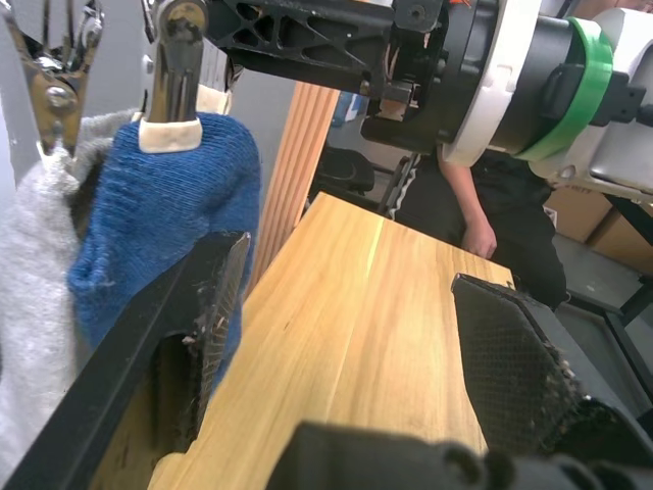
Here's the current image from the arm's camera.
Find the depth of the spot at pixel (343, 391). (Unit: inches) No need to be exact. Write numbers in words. Eleven inches
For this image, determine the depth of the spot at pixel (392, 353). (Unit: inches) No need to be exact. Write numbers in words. Thirteen inches
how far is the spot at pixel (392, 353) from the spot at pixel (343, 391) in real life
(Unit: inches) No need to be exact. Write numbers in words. Two inches
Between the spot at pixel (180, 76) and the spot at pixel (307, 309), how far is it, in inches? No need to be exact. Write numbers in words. Eleven inches
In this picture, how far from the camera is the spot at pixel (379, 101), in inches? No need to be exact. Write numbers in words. Five inches
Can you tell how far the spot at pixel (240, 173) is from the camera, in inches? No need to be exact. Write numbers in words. Four inches
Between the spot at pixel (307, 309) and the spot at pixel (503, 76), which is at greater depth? The spot at pixel (307, 309)
